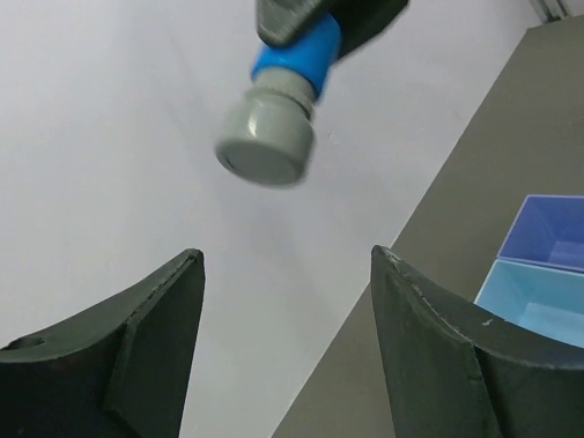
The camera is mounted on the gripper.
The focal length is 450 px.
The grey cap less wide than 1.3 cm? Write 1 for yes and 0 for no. 0
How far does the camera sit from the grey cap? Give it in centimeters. About 14.2 cm.
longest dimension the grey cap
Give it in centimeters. It comes to about 4.1 cm.
